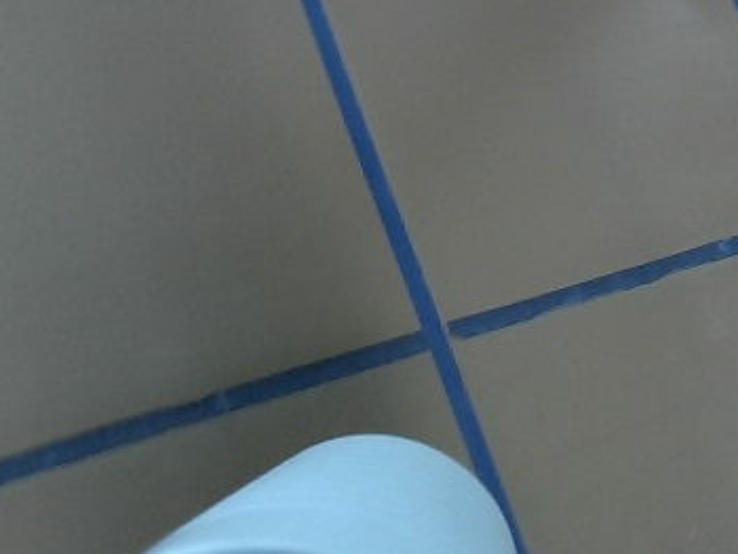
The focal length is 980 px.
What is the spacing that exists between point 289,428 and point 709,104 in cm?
29.2

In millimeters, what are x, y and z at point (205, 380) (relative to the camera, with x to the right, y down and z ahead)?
(-67, 43, 409)

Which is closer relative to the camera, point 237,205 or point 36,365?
point 36,365

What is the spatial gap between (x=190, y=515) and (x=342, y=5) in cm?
25.5

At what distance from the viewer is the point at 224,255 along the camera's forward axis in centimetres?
43.1

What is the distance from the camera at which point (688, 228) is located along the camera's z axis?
19.37 inches

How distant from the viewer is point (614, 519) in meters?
0.425

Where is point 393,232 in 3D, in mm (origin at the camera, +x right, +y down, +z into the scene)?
(11, -20, 453)

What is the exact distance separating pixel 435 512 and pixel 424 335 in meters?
0.282

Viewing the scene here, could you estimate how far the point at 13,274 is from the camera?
40.9 cm

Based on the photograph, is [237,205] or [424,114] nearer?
[237,205]

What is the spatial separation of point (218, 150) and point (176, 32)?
0.199 feet

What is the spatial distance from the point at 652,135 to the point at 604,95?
0.108ft

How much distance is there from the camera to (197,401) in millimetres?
405

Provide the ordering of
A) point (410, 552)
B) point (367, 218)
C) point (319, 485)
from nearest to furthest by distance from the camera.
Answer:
point (410, 552) < point (319, 485) < point (367, 218)

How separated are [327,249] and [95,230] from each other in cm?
9.7

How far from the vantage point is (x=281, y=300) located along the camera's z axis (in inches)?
16.91

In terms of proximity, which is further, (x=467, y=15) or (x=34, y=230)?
(x=467, y=15)

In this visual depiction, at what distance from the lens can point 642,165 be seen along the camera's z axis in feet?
1.638

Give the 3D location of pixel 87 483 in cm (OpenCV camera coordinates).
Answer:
(-10.8, 8.0, 38.5)

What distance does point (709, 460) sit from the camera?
0.446 metres

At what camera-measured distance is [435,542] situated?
143 mm

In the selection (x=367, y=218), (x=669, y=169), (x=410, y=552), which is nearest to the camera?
(x=410, y=552)
